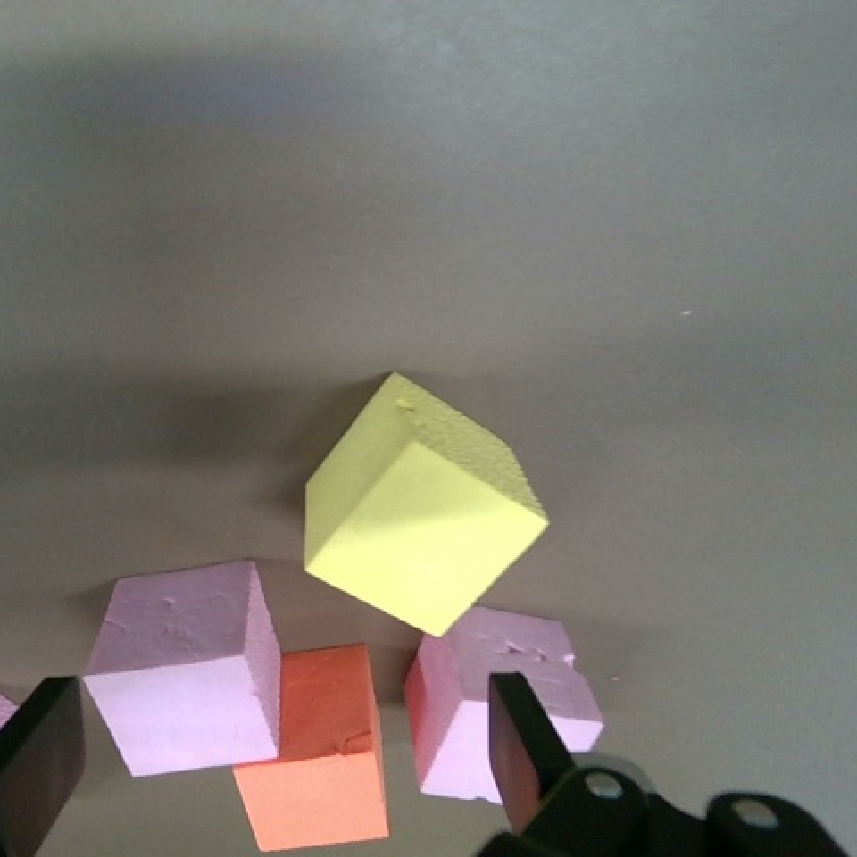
Input: If the pink cube at pixel (183, 670) is the target, which direction of camera turn would correct the aim, right or left?
Output: left
Input: If the wrist camera rolled 180 degrees about its lens axis, on which side of the yellow block at pixel (422, 507) would the pink cube at pixel (183, 670) appear, right or left?
Output: right
